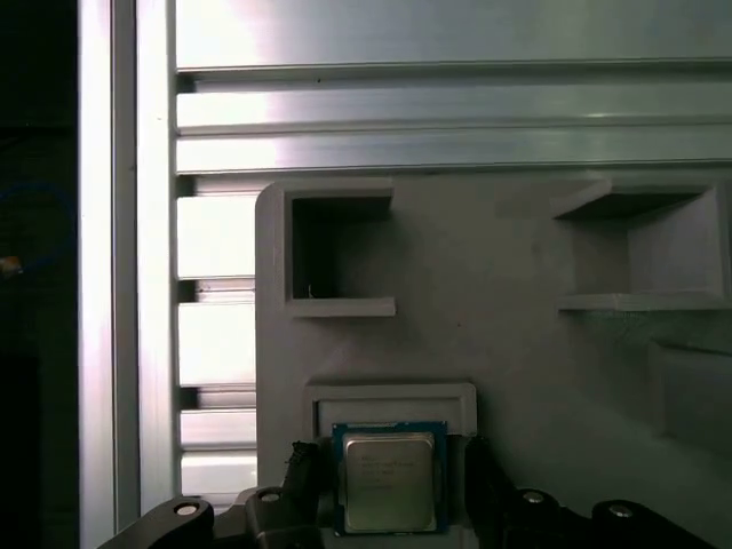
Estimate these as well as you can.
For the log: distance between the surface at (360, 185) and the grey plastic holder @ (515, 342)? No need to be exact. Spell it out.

Eight centimetres

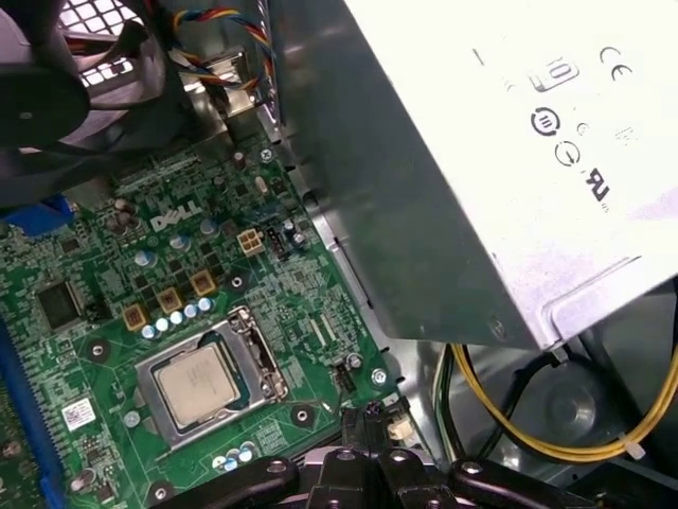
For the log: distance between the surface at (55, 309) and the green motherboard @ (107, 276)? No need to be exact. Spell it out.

Three centimetres

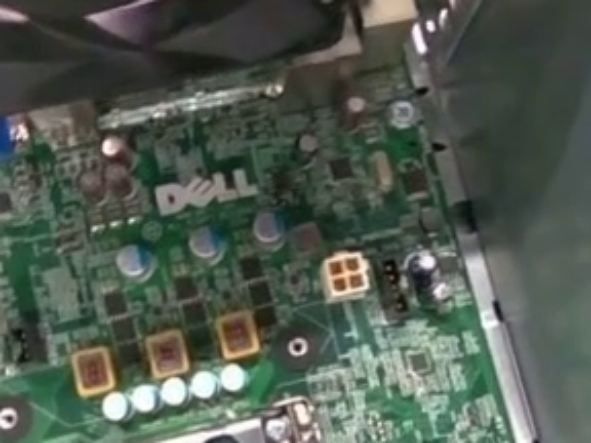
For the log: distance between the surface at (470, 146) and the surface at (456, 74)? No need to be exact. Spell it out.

Two centimetres

